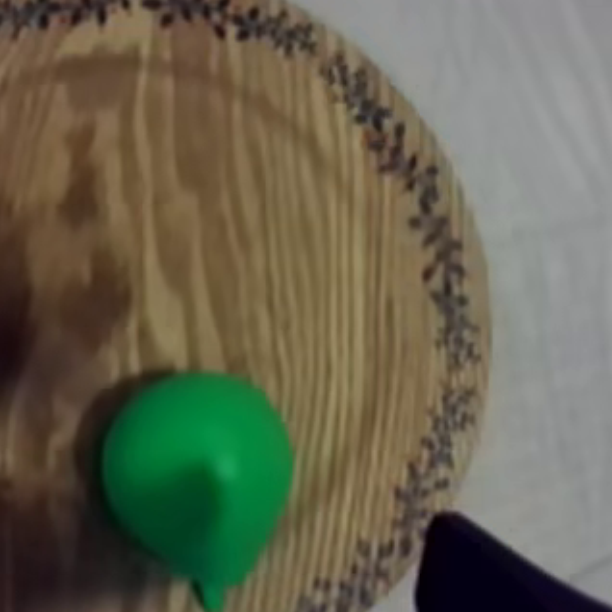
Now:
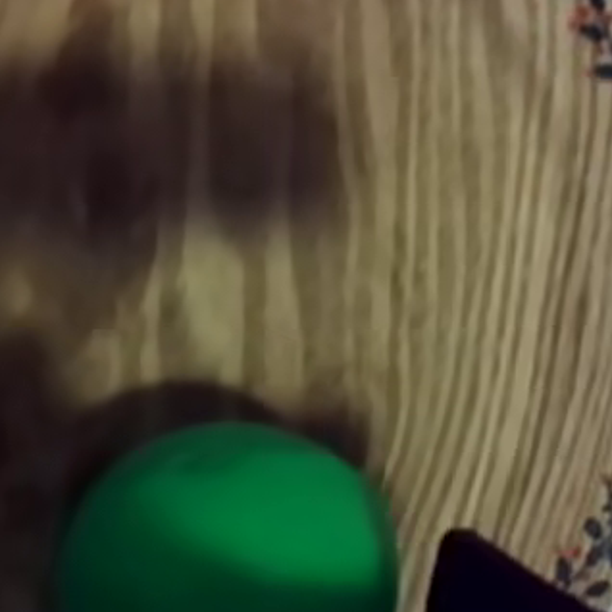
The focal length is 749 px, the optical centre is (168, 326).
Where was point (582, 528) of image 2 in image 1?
[419, 443]
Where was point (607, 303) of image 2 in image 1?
[406, 303]
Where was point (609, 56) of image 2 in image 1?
[388, 158]
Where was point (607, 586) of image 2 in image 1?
[448, 481]
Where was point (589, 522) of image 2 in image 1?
[424, 439]
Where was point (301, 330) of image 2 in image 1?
[218, 336]
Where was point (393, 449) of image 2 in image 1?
[284, 402]
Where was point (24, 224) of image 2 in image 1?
[56, 289]
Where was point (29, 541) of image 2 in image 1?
[71, 479]
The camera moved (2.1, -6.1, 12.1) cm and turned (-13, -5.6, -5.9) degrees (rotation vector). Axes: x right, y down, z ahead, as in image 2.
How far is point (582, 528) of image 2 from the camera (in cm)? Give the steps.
Match in image 1: (419, 443)
Lens distortion: too large to triangulate
Estimated depth ≈ 17.5 cm
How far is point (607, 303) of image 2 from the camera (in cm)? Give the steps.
Match in image 1: (406, 303)
Lens distortion: too large to triangulate
Estimated depth ≈ 17.2 cm
